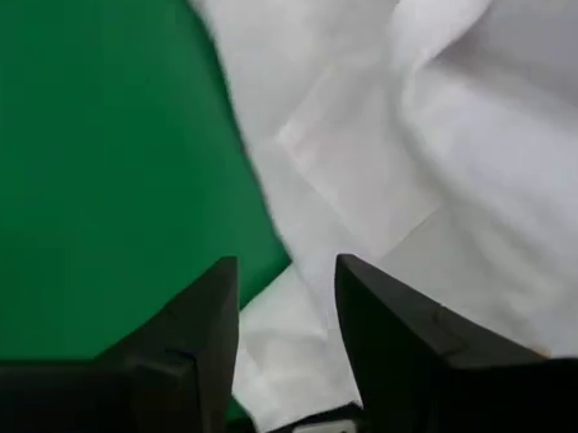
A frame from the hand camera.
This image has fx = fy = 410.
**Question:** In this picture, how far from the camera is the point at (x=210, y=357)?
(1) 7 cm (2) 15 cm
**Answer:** 1

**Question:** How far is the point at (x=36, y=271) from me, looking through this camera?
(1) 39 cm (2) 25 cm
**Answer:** 2

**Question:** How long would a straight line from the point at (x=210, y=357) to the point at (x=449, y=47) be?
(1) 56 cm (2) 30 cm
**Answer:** 2

